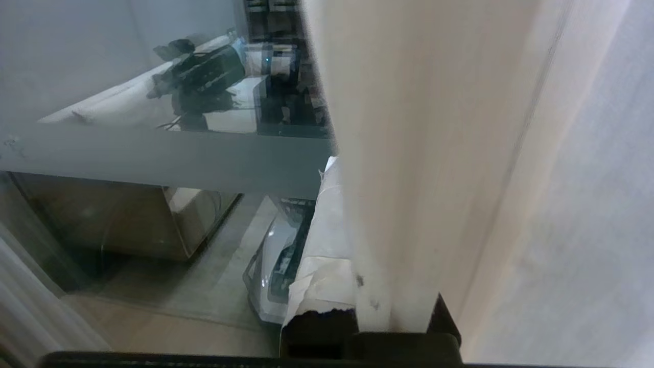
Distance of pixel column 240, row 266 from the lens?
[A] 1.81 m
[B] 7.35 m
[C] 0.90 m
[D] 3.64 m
[A]
